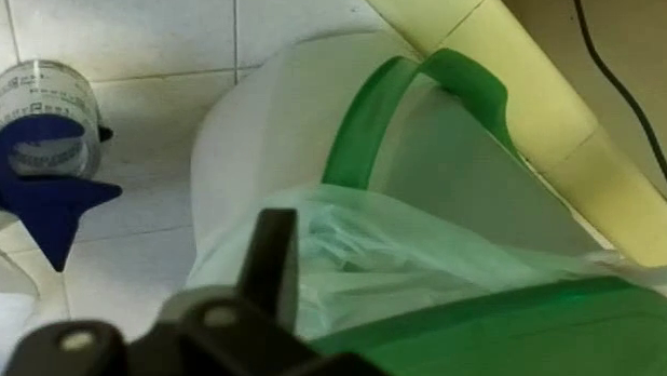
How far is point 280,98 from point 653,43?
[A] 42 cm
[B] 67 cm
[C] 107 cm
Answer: [C] 107 cm
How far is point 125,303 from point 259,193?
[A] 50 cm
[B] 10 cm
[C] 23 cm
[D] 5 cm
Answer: [C] 23 cm
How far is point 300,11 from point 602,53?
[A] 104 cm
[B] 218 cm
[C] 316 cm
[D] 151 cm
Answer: [A] 104 cm
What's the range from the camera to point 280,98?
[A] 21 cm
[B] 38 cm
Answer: [B] 38 cm
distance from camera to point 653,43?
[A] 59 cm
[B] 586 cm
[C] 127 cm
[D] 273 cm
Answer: [C] 127 cm
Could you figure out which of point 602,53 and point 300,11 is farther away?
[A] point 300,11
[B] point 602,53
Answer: [B] point 602,53
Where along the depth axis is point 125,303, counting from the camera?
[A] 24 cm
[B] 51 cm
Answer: [B] 51 cm
